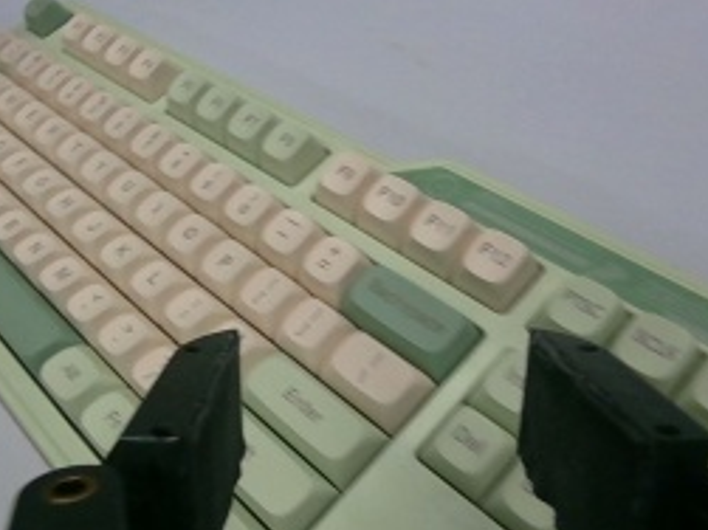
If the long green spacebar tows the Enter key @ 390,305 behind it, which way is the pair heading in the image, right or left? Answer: left
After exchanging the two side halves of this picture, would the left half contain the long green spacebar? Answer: no
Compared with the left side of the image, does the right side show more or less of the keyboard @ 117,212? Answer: less
